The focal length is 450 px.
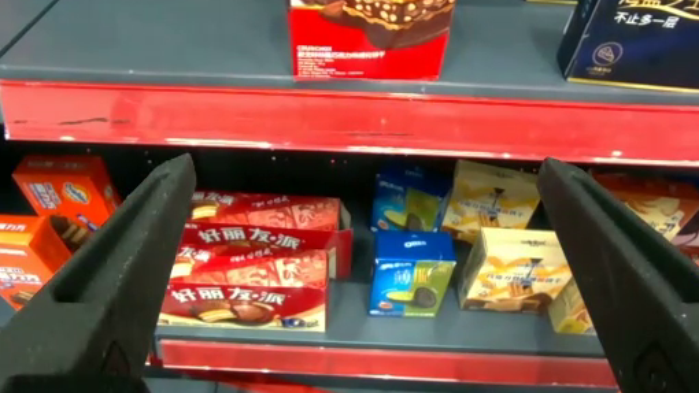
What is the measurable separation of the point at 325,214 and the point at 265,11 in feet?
0.888

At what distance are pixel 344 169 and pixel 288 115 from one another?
16.82 inches

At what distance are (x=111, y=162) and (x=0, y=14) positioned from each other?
0.319 meters

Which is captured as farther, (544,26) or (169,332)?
(169,332)

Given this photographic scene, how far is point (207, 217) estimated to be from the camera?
0.532 metres

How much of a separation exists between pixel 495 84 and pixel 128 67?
21.6cm

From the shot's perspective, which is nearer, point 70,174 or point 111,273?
point 111,273

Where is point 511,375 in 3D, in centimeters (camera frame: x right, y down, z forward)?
(20.8, 23.0, 58.8)

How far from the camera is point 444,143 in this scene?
0.268 metres

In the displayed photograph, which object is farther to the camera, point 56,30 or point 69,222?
point 69,222

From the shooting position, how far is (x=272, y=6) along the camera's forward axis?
0.320m

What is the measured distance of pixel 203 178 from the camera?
0.669 m

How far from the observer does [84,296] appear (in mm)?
78

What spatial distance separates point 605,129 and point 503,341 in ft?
1.216

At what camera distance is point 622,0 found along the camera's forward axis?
0.769 feet

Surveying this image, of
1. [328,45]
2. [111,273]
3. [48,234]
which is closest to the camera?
[111,273]

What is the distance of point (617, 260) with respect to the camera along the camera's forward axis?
0.090 m

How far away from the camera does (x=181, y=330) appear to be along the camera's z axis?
21.74 inches

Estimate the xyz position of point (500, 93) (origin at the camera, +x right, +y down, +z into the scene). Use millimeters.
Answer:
(89, -61, 264)

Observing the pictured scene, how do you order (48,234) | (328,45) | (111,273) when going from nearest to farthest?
(111,273), (328,45), (48,234)

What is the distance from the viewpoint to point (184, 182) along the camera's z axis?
112 millimetres

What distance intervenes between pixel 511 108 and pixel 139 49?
22.9 cm

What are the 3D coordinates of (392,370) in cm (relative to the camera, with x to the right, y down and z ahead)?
(5.5, 22.4, 58.6)
